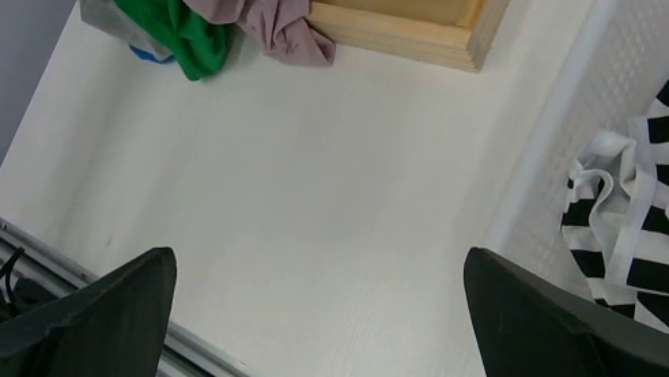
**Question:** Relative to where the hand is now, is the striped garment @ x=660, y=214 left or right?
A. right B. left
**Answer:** A. right

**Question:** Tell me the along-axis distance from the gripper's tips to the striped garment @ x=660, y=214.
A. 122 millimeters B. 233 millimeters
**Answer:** A. 122 millimeters

